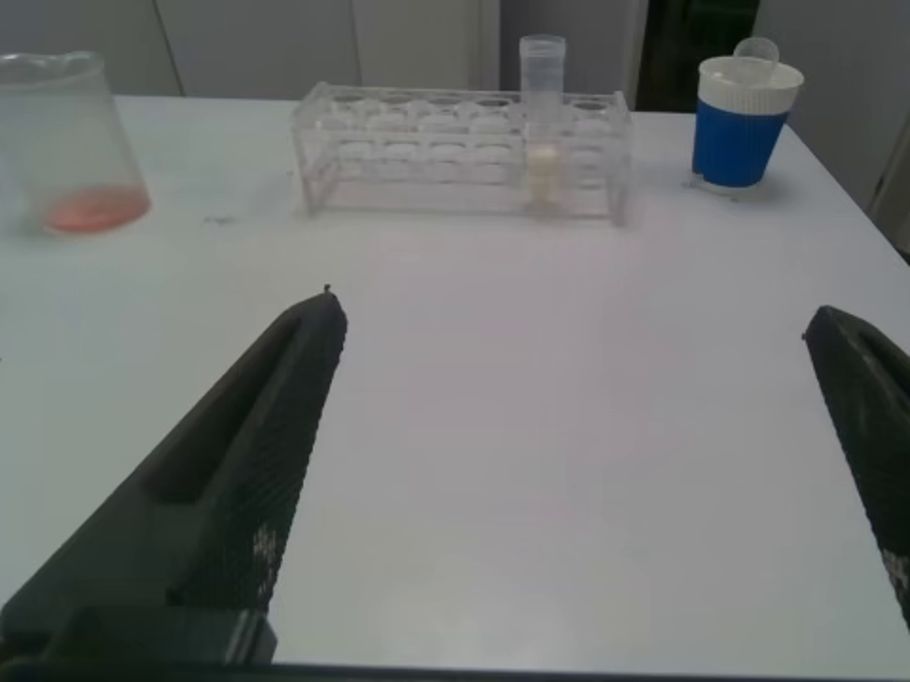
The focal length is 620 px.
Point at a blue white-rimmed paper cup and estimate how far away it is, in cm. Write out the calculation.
Position in the image: (742, 107)
Endpoints: (697, 120), (782, 127)
Span in the image = sqrt((782 - 697)^2 + (127 - 120)^2) = 85 px
Actual span ≈ 6.4 cm
Distance from the camera = focal length * actual span / span in the image = 620 * 6.4 / 85 = 46.7 cm
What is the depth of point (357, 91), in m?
0.473
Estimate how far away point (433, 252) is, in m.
0.424
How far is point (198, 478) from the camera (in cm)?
8.3
